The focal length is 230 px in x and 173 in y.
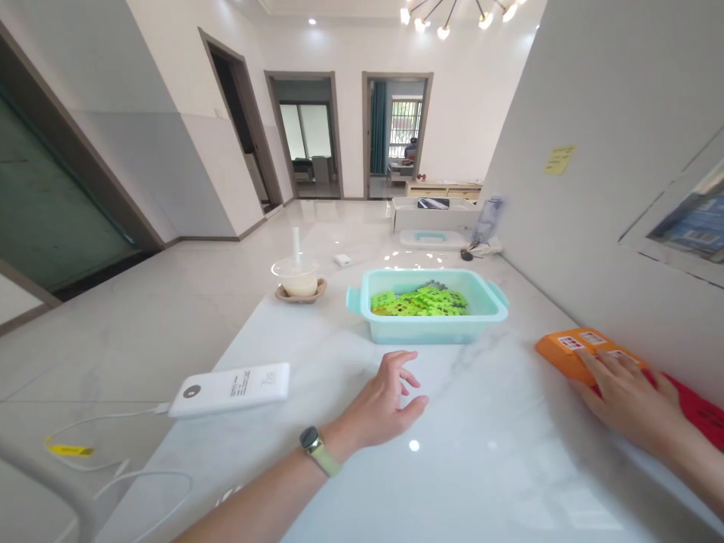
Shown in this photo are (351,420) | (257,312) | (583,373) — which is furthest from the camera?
(257,312)

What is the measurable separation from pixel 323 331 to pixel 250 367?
0.144 metres

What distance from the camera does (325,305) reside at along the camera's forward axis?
0.563m

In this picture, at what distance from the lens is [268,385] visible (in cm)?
35.4

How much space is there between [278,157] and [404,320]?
401.5 cm

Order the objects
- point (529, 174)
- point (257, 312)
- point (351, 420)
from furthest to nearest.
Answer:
1. point (529, 174)
2. point (257, 312)
3. point (351, 420)

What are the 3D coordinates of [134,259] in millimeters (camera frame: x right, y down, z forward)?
(-2658, -192, 2885)

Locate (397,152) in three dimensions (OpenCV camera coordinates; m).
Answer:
(1.031, -4.537, 6.664)

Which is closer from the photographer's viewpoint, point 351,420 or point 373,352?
point 351,420

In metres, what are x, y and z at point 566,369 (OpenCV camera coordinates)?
(0.338, 0.215, 0.367)

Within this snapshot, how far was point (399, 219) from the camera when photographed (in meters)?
1.051

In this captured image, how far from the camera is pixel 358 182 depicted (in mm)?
3911

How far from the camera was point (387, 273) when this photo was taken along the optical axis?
51.2 centimetres

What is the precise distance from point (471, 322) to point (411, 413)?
7.64 inches

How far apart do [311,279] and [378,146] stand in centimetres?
717.6

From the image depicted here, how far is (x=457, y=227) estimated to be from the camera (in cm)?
100.4

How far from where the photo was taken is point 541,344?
1.315 ft

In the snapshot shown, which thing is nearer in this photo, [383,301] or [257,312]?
[383,301]

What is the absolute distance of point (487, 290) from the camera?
0.416m

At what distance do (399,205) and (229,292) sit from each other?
162.2 cm

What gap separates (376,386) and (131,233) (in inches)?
130.94

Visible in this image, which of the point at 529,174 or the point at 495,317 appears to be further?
the point at 529,174

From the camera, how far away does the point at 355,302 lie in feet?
1.406
